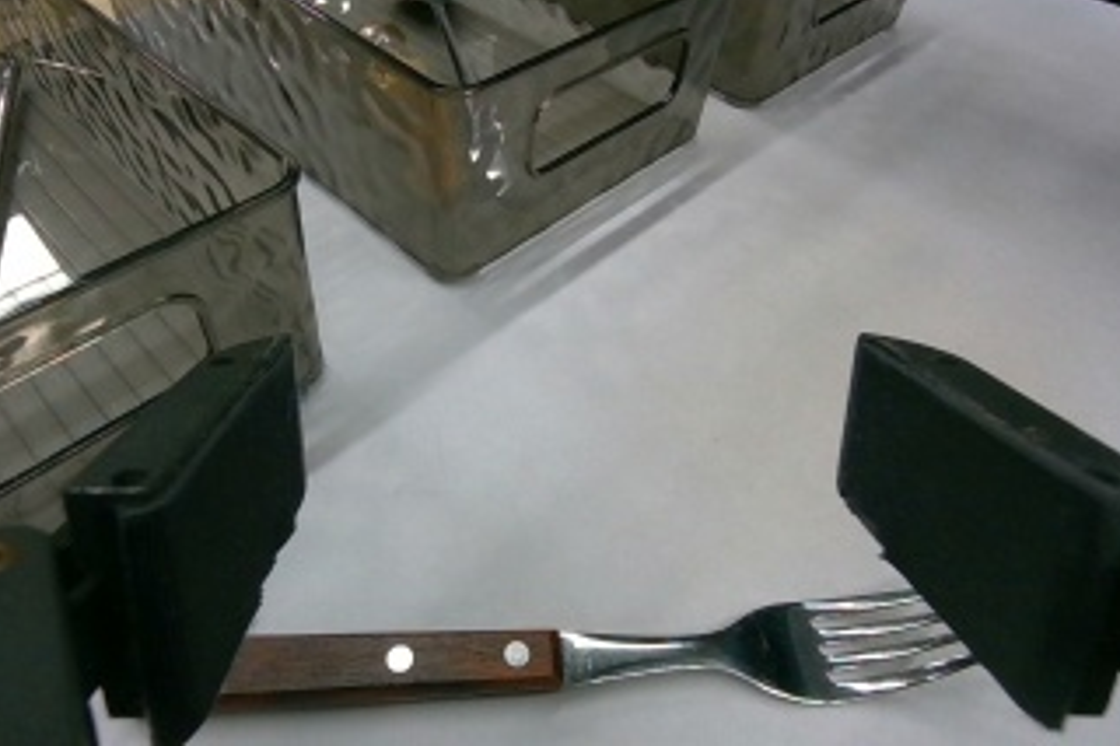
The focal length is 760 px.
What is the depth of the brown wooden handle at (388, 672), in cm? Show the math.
Real span ≈ 1.4 cm
Endpoints: (387, 634), (390, 700)
Span in the image = sqrt((390 - 387)^2 + (700 - 634)^2) = 66 px
Distance from the camera = focal length * real span / span in the image = 760 * 1.4 / 66 = 16.1 cm
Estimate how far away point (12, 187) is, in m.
0.286
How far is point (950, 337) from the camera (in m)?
0.264
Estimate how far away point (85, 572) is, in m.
0.065
